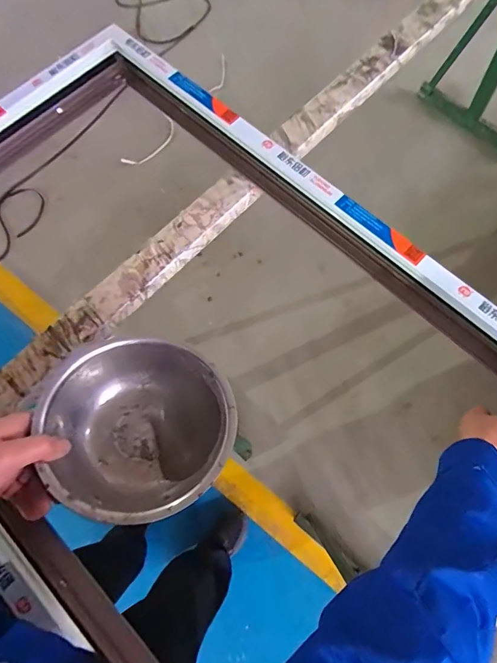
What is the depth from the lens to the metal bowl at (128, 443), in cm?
45.4
